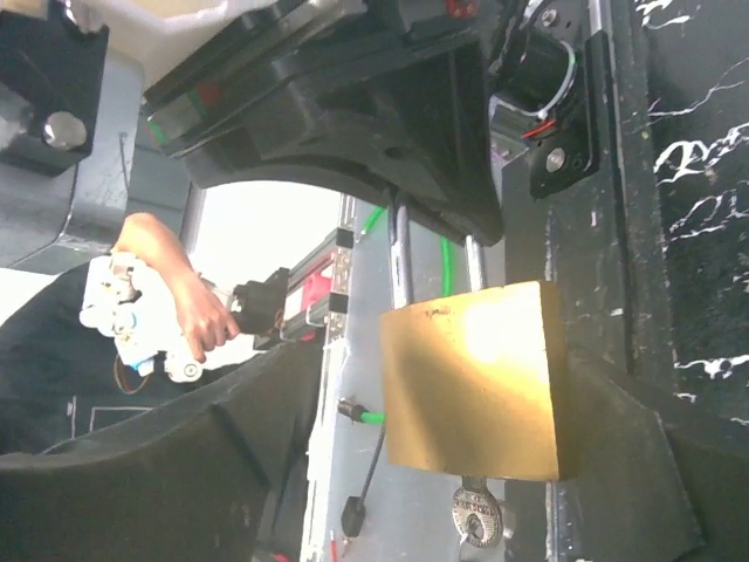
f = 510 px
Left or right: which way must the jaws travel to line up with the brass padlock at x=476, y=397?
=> Right.
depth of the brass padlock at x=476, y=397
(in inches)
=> 5 in.
